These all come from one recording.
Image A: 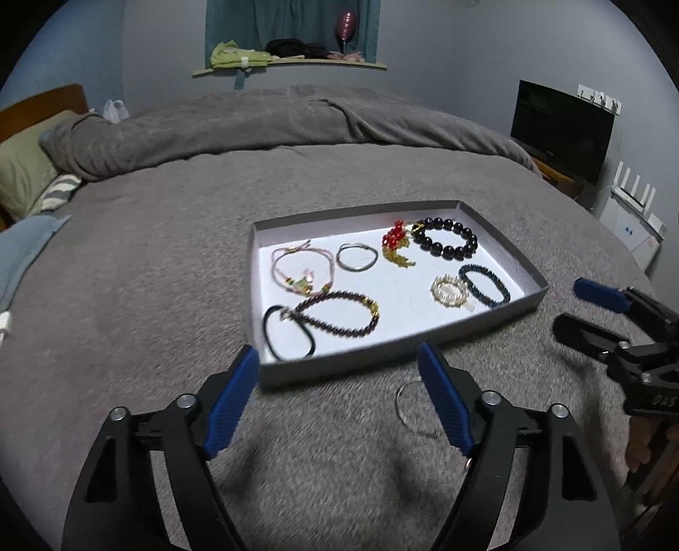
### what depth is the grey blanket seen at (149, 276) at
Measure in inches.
Close to 10.2 in.

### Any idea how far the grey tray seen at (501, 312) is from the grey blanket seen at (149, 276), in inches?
Around 15.1 in, point to point.

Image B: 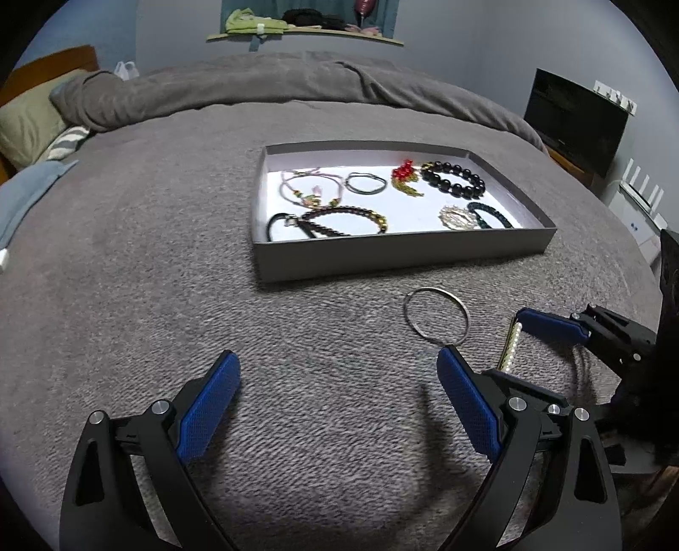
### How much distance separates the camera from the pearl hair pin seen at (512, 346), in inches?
5.6 in, roughly.

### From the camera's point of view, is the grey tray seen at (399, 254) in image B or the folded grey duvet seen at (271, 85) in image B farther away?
The folded grey duvet is further.

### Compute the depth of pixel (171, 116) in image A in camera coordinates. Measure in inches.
I'd estimate 27.7 in.

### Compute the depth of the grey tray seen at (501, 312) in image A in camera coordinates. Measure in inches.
The grey tray seen at (501, 312) in image A sits about 7.8 in away.

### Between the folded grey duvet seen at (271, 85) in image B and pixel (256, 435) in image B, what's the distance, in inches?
About 30.2 in.

